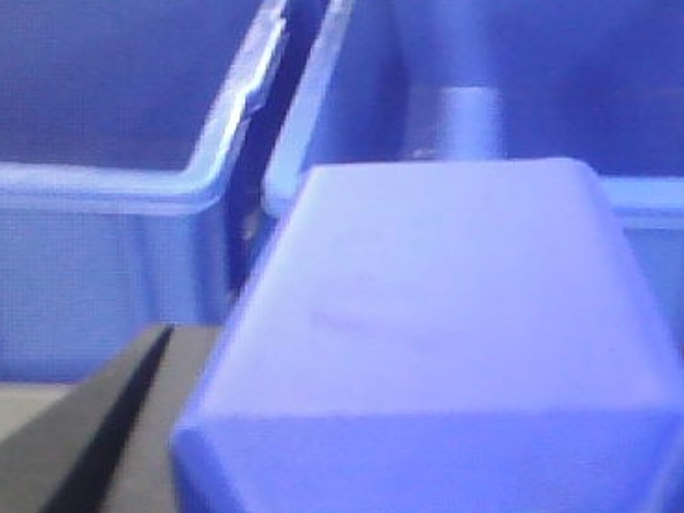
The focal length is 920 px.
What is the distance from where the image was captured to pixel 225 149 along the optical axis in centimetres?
52.7

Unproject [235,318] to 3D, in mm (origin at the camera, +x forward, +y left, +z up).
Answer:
(92, 10, -6)

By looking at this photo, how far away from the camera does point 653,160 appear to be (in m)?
0.786

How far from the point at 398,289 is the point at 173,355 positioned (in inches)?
1.26

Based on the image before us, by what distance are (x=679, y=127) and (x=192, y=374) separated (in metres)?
0.775

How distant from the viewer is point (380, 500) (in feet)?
0.228

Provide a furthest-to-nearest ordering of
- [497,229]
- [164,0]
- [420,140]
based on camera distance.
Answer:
[420,140] > [164,0] > [497,229]

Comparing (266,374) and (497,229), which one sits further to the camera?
(497,229)

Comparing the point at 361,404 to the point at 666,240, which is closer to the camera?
the point at 361,404

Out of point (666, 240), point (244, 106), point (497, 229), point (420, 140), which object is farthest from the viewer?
point (420, 140)

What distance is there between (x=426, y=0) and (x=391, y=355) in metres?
0.834

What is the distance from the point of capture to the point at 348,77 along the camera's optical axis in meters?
0.644

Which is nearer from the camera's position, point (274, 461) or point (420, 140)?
point (274, 461)

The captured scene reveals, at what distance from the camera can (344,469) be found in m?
0.072

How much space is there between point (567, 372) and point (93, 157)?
789mm

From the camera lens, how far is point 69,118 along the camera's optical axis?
839mm

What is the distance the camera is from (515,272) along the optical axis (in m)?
0.092

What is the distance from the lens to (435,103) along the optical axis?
90.1cm

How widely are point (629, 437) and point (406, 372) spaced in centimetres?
1.9

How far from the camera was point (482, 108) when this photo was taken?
88.2 cm

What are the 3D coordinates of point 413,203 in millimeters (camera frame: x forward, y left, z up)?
(107, -8, 6)

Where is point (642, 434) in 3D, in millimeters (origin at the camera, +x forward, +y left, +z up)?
(70, -23, -14)
